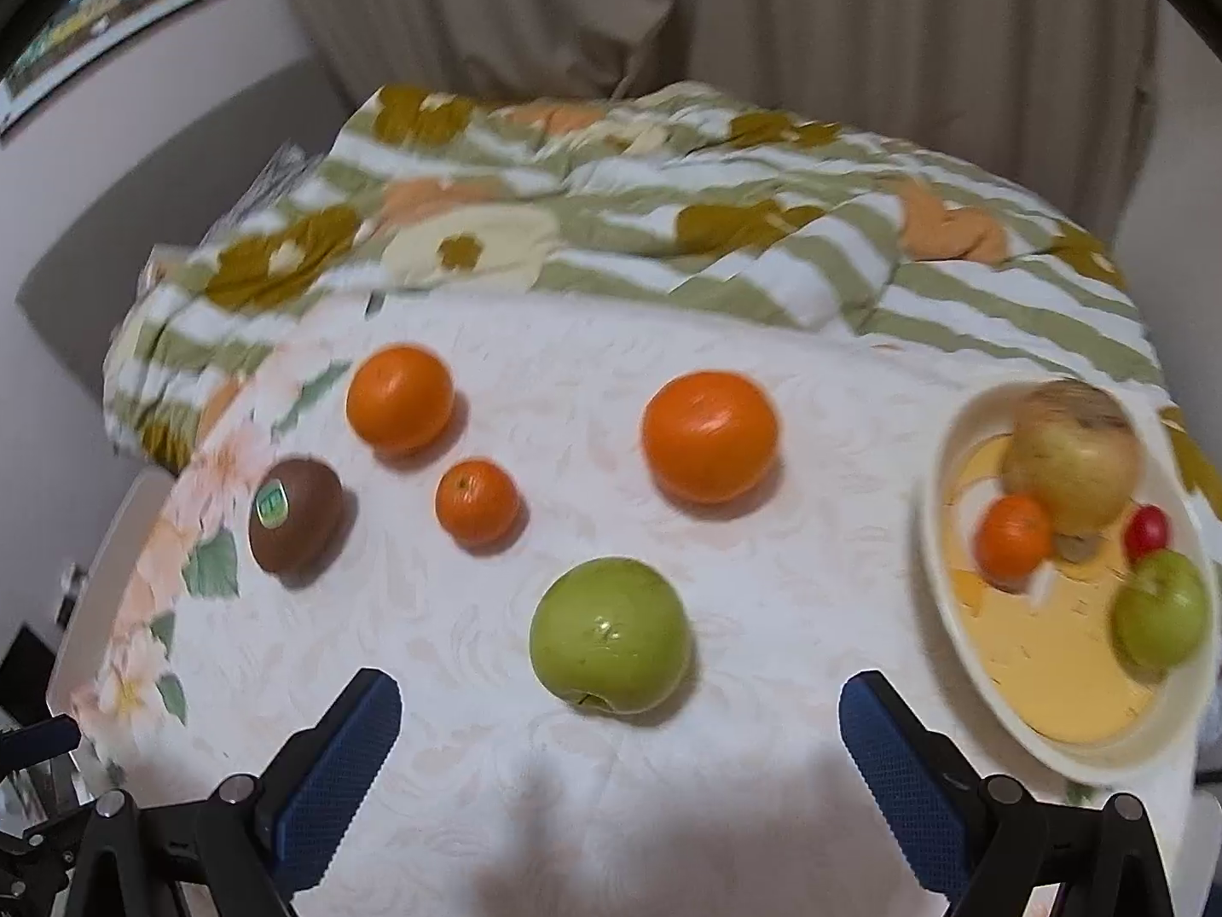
In terms of actual size, which is smaller: the small orange at (1015,537) or the brown kiwi at (296,516)?
the small orange

How must the small orange at (1015,537) translate in the camera frame (left/right, up/down, forward/back) to arrive where the green apple at (610,634) is?
0.161 meters left, then 0.029 meters down, then 0.007 meters back

Is the green apple at (610,634) narrow enough for fingers limited to a 0.03 meters opening?
no

The small orange at (1015,537) doesn't move. Which way, right or left, does the brown kiwi at (296,516) need to travel in the image to reach it?
right

